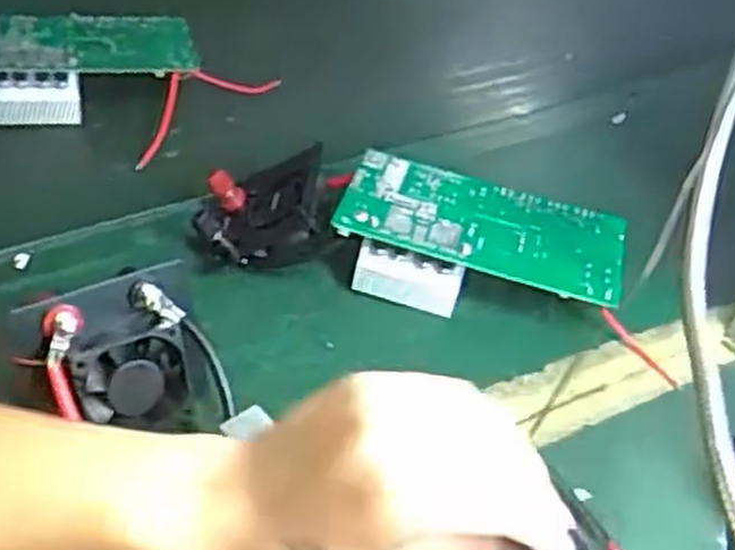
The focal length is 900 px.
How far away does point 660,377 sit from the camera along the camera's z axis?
0.568 metres

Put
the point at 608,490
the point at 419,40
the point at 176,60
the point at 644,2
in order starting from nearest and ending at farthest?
the point at 608,490 → the point at 176,60 → the point at 644,2 → the point at 419,40

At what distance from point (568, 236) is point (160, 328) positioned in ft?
0.917

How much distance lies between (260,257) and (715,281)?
39.5 centimetres

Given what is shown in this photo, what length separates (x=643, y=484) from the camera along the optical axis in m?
0.510

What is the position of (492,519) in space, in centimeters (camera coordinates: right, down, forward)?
(4.5, 8.8, 32.1)

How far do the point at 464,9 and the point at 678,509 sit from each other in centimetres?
85.3

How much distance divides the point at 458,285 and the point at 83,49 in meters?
0.402

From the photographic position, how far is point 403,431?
0.339m

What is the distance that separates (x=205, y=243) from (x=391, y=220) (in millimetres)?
136

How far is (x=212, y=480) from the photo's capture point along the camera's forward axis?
34.0 centimetres

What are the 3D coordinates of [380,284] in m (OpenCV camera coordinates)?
(0.009, 0.006, 0.608)

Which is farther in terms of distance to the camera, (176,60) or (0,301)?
(176,60)

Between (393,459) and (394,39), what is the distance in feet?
3.129

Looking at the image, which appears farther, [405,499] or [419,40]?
[419,40]

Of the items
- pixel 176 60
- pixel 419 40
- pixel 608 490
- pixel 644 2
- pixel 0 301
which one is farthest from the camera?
pixel 419 40

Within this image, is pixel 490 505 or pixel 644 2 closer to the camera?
pixel 490 505

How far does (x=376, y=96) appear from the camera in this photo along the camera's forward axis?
118.4 cm

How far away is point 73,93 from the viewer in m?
0.761

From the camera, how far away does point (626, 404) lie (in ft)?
1.818

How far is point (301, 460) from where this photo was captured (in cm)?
32.6

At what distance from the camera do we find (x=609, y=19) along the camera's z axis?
1078mm

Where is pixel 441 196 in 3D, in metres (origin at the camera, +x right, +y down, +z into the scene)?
(0.051, -0.053, 0.618)
